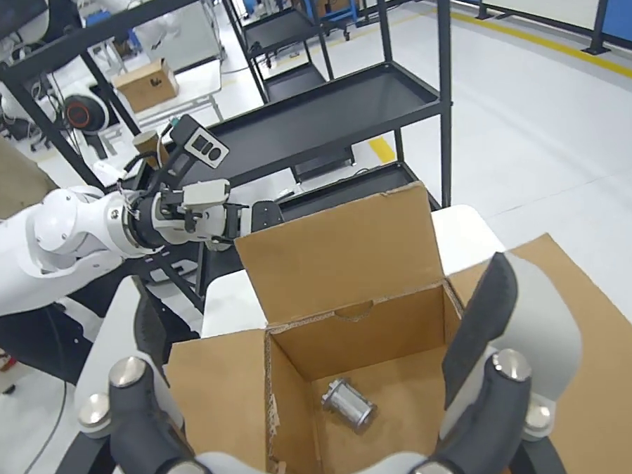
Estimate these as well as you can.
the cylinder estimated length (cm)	7.0
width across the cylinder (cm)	4.5
